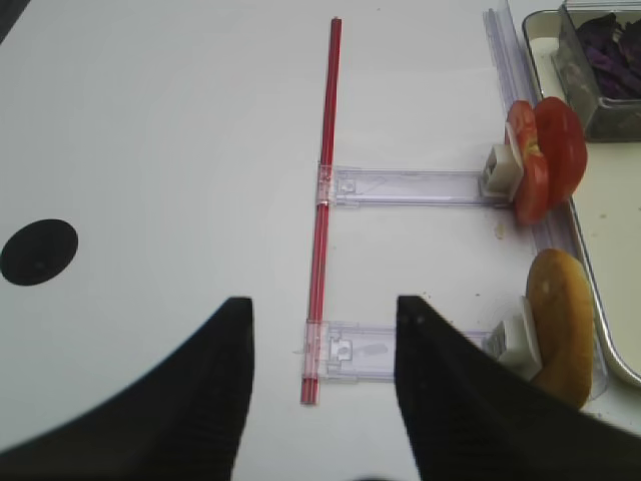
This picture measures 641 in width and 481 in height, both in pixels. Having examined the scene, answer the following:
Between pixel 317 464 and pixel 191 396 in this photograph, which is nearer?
pixel 191 396

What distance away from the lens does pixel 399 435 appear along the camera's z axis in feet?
0.981

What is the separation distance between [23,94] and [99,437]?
51.1cm

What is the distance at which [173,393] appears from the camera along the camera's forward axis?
0.242 ft

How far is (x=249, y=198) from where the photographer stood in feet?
1.303

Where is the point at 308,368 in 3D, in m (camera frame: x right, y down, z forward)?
(-0.008, 0.098, 0.321)

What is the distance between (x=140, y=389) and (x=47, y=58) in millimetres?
529

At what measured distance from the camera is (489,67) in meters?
0.477

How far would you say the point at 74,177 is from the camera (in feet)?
1.370

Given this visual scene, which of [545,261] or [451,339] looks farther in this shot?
[545,261]

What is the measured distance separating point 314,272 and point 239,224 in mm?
73

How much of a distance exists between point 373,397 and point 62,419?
0.185m

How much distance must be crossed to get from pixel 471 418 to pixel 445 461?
1.8 cm

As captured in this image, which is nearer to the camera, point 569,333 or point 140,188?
point 569,333

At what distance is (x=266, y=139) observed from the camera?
432 mm

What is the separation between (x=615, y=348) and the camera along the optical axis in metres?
0.310

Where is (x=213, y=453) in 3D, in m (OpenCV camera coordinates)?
(-0.017, 0.037, 0.079)

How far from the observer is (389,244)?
373 mm

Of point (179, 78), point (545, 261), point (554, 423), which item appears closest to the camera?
point (554, 423)

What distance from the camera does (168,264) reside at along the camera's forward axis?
367 millimetres

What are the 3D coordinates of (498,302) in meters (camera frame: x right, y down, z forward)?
(0.123, 0.059, 0.343)

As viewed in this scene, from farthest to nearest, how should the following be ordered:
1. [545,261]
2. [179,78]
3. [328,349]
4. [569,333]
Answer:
1. [179,78]
2. [328,349]
3. [545,261]
4. [569,333]

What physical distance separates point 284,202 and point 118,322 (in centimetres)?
14.9
